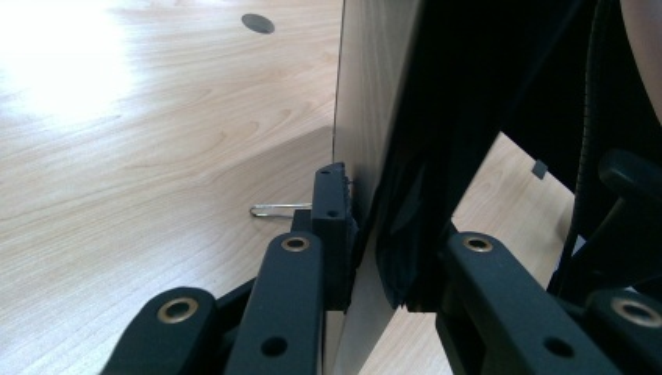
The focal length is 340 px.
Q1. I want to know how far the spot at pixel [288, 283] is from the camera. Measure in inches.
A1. 2.5

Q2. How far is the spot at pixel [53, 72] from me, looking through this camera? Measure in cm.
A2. 31.5

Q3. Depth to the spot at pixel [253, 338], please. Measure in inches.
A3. 2.0

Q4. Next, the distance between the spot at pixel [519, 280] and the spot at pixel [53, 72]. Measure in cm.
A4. 40.8

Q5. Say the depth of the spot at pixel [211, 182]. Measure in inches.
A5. 12.2

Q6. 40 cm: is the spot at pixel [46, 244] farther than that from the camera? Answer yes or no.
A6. no

